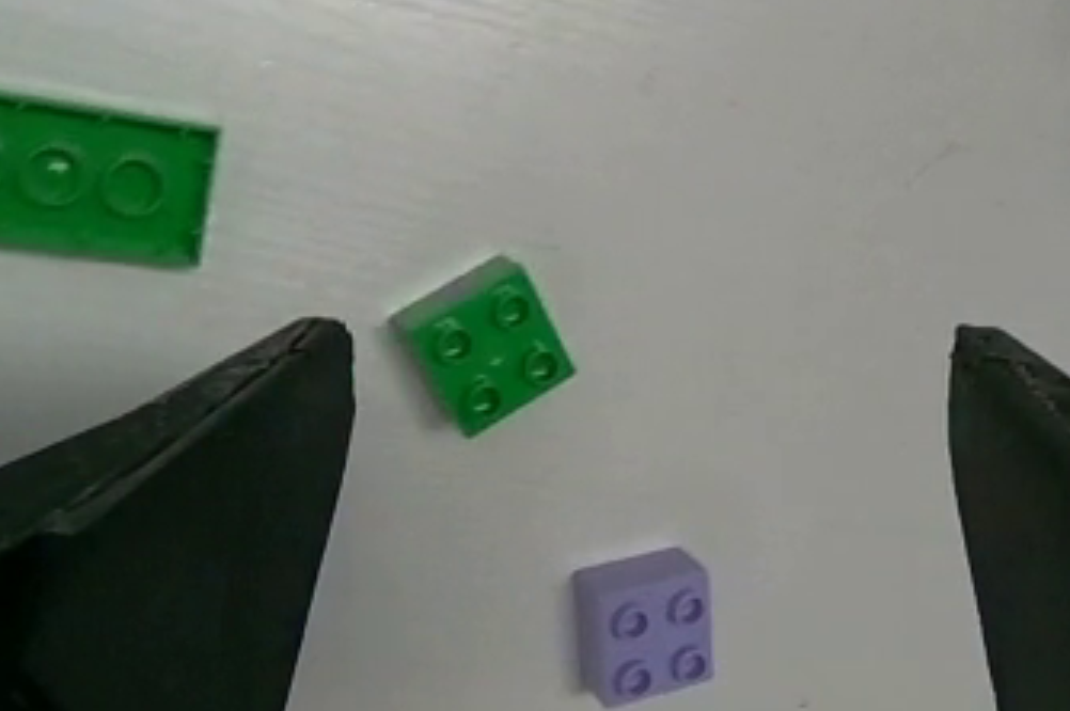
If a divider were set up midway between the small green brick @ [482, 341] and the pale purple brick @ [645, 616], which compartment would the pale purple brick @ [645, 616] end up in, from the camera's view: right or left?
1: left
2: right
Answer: 2
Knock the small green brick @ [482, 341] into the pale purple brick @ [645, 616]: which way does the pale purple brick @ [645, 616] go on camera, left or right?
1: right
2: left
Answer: 1
